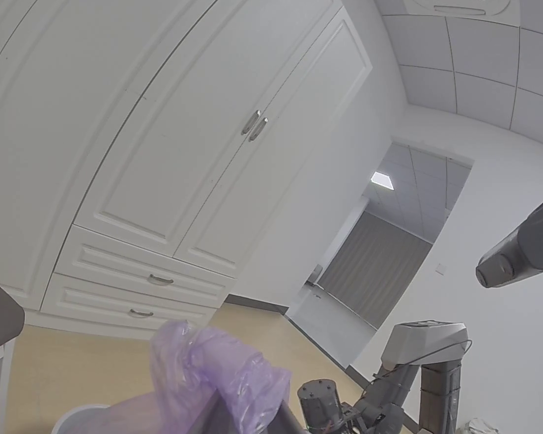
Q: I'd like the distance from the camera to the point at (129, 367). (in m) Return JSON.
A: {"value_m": 0.79}
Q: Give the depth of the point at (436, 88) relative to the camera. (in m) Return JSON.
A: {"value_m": 2.34}
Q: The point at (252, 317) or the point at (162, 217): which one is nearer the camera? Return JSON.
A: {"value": "point at (162, 217)"}
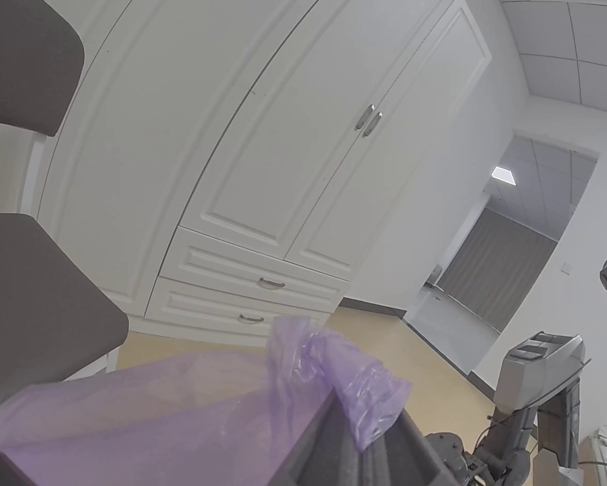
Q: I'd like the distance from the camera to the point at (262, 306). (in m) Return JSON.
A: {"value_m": 1.08}
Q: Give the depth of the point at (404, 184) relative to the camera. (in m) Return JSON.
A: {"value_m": 1.12}
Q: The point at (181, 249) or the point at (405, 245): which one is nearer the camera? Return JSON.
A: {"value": "point at (181, 249)"}
